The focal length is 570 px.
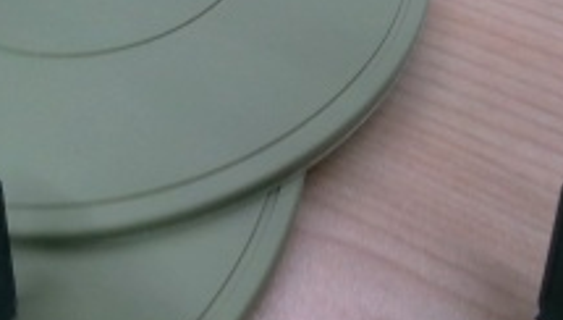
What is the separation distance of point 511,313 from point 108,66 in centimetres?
9.1

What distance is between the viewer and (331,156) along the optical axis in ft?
0.40

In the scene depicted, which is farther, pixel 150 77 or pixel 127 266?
pixel 150 77

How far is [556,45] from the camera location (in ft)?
0.46

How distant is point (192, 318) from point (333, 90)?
0.169 feet

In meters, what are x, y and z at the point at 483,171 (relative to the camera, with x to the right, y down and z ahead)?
(0.041, 0.002, 0.121)

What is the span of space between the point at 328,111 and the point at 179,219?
0.117ft

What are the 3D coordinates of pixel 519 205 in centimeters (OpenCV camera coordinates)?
(4.7, 0.9, 11.8)

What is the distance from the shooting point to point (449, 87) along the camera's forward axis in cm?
13.2

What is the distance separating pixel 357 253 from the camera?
0.11 meters

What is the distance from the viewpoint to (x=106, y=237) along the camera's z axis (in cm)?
9.2

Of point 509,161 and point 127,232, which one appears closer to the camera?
point 127,232

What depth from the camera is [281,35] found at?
121mm

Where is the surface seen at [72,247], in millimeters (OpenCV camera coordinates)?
(-33, 14, 87)

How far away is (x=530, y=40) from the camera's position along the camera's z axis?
14.0cm

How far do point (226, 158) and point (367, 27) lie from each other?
4.2cm

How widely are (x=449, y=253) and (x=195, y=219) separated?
0.160 feet

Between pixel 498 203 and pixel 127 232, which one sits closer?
pixel 127 232

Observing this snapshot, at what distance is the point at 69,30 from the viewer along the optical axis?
0.372 ft

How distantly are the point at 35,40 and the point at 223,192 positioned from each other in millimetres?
46

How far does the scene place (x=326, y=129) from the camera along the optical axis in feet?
0.36
